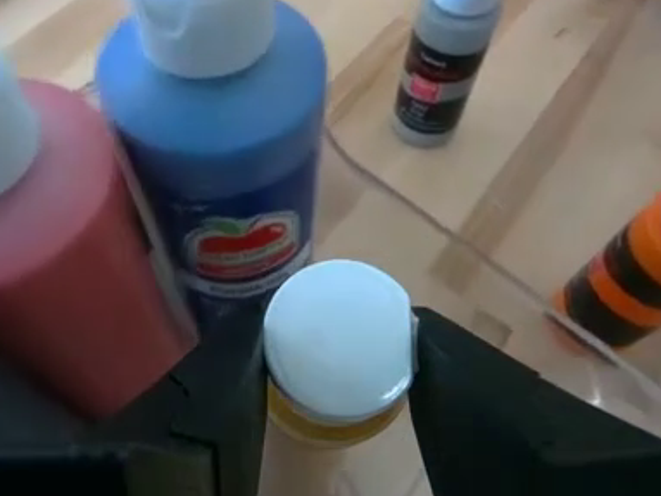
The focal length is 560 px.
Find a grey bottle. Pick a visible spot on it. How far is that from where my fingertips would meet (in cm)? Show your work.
Where the fingertips would meet: pixel (336, 329), depth ≈ 11.0 cm
Grey bottle: pixel (461, 4), depth ≈ 21.3 cm
Ahead = object depth − fingertip depth = 21.3 − 11.0 = 10.3 cm
Right of the fingertips ≈ 5.8 cm
Down from the fingertips ≈ -10.6 cm
Total distance = √(ahead² + right² + down²) = √(10.3² + 5.8² + (-10.6)²) = 15.9 cm
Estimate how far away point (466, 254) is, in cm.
25.1
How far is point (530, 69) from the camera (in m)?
0.309
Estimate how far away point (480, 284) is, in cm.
24.4
